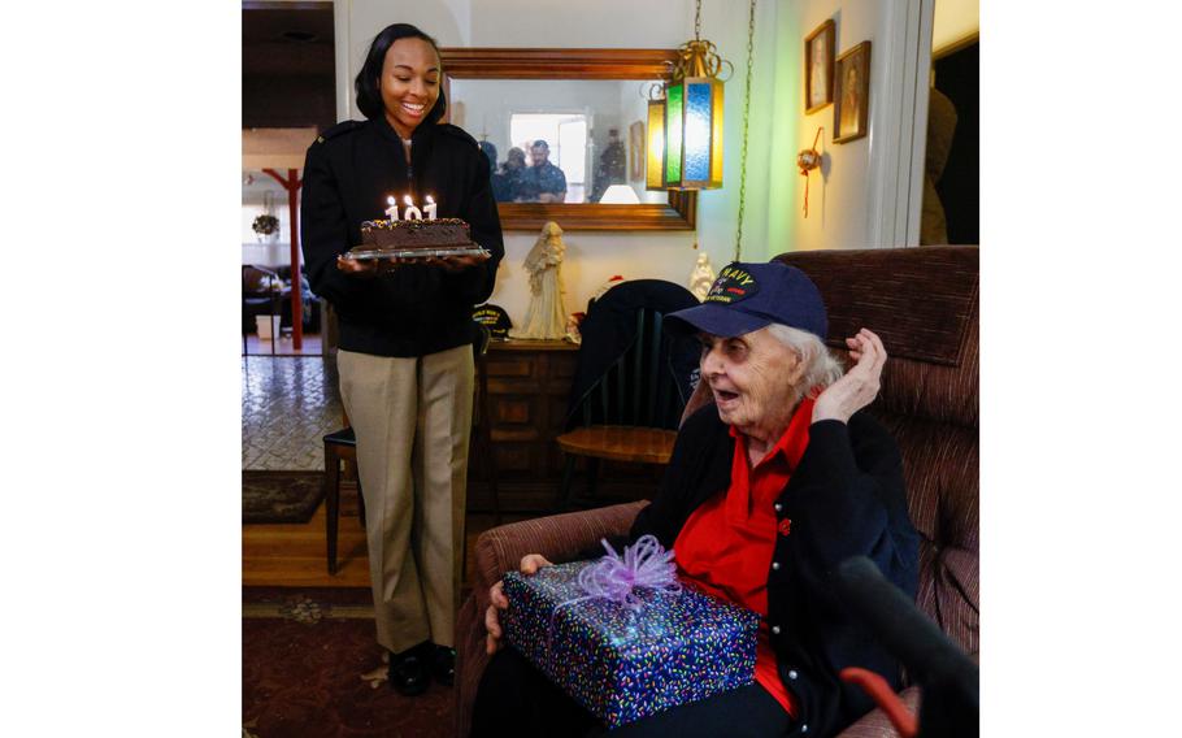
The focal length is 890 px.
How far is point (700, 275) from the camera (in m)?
3.842
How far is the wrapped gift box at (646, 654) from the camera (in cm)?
120.8
